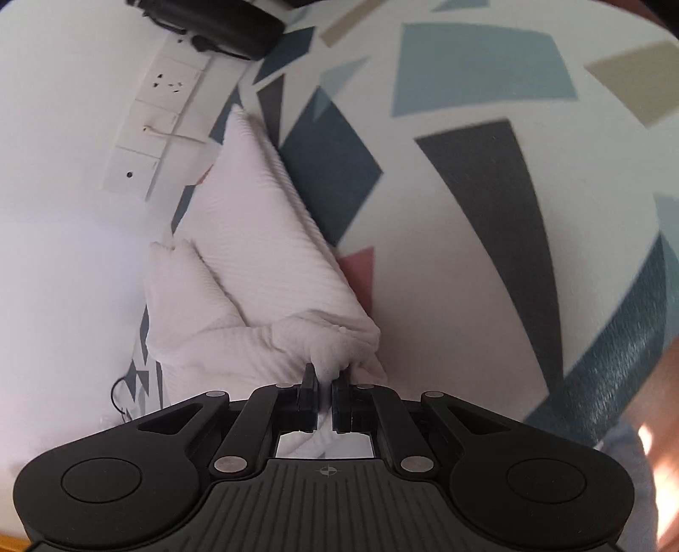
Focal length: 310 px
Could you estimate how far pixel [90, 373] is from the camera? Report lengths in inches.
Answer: Roughly 26 in from the viewpoint.
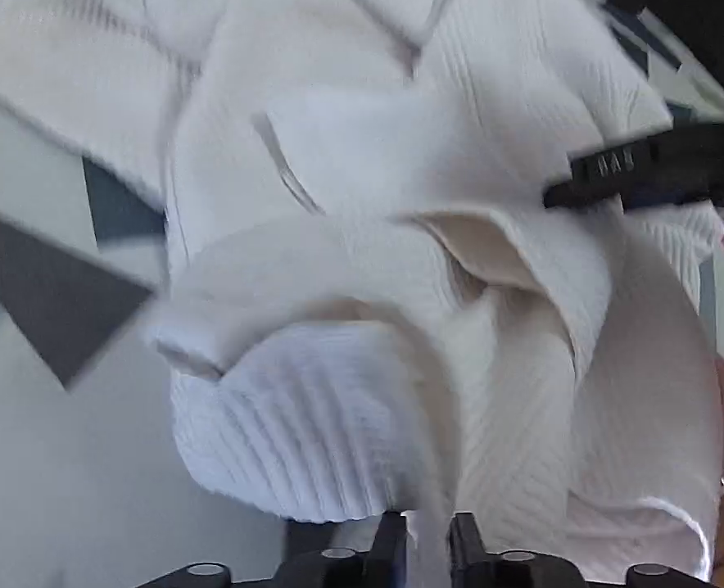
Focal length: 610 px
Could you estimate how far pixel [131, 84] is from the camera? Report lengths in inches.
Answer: Roughly 12 in from the viewpoint.
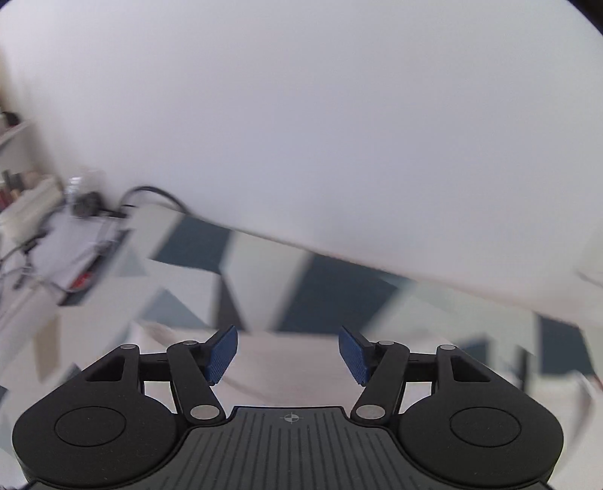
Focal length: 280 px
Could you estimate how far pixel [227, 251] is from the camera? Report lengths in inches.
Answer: Roughly 12 in from the viewpoint.
